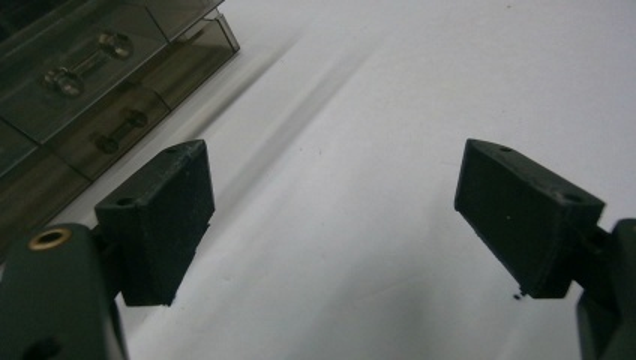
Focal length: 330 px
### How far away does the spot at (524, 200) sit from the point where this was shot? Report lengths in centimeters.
Estimated at 7.7 centimeters.

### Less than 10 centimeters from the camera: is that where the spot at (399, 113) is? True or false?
False

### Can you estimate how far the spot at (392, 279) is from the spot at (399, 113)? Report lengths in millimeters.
Looks like 92 millimeters.

